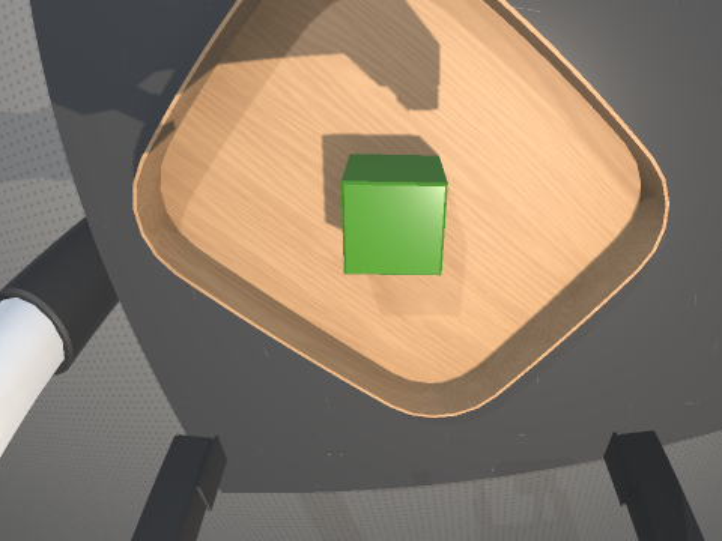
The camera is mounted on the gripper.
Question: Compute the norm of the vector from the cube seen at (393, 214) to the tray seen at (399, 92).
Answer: about 2.9 in

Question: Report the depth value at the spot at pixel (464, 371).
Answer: about 13.9 in

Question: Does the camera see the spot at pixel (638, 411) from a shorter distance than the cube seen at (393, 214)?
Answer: no

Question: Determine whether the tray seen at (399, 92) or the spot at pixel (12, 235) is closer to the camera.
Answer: the tray seen at (399, 92)

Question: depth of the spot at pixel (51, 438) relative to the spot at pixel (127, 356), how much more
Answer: about 9.2 in

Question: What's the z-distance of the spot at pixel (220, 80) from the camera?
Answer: about 10.2 in

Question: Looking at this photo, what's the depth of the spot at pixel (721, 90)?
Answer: about 9.3 in

